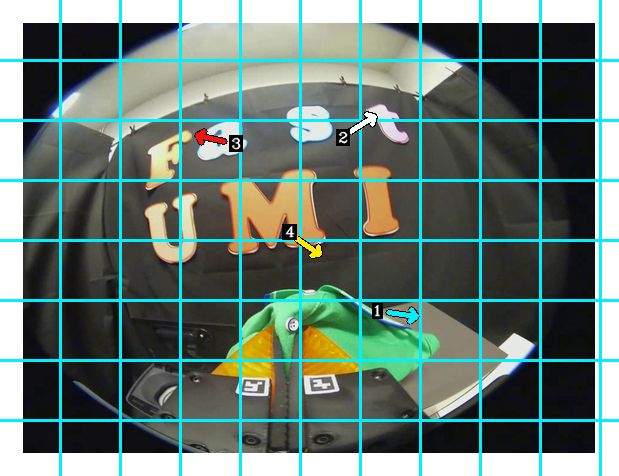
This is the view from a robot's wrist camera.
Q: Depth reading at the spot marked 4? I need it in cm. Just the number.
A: 73.7
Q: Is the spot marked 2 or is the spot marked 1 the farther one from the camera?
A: spot marked 2
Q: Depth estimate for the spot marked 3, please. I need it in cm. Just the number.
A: 69.5
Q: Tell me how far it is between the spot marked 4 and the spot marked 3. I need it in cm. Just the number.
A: 88.4
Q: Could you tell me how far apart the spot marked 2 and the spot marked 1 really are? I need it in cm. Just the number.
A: 99.9
